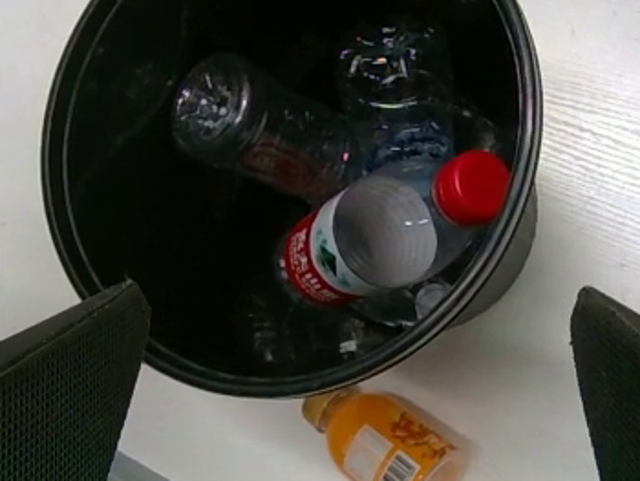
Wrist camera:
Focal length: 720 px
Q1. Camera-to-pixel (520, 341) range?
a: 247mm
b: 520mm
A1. b: 520mm

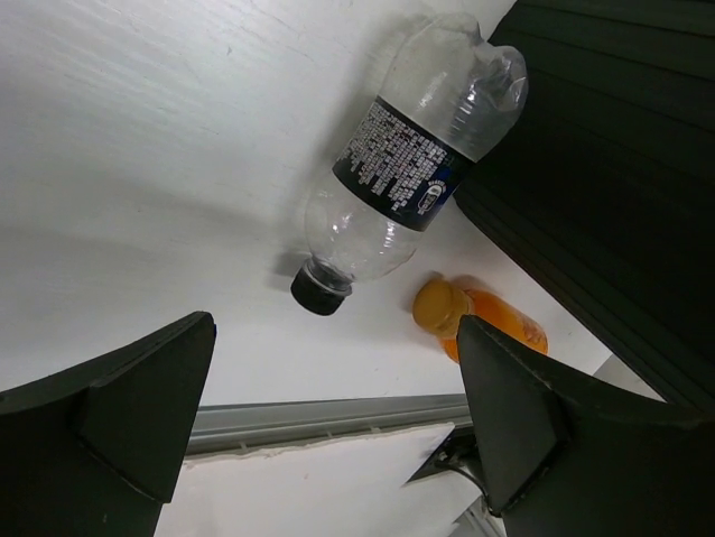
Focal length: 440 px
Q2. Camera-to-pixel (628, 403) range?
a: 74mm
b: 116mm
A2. a: 74mm

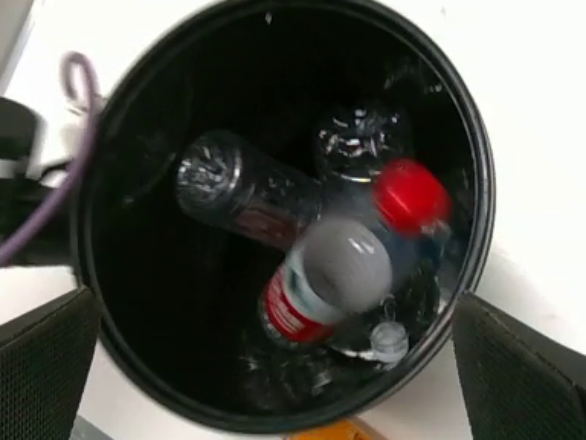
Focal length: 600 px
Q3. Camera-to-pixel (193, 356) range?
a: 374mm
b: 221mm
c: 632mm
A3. a: 374mm

